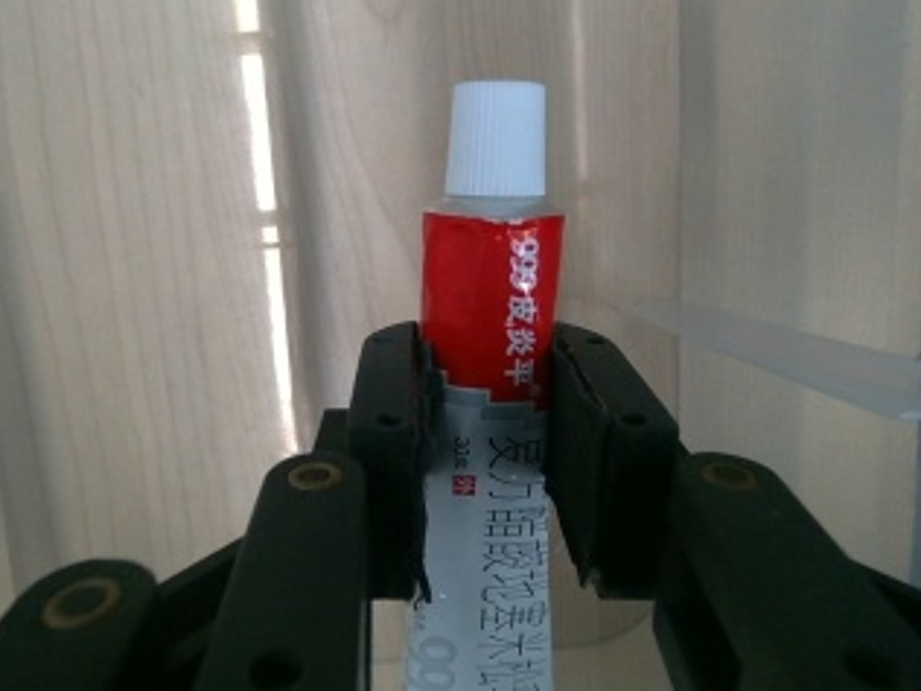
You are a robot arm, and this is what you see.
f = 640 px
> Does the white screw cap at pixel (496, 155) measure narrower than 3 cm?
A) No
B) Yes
B)
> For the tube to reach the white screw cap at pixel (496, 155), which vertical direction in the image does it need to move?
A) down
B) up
B)
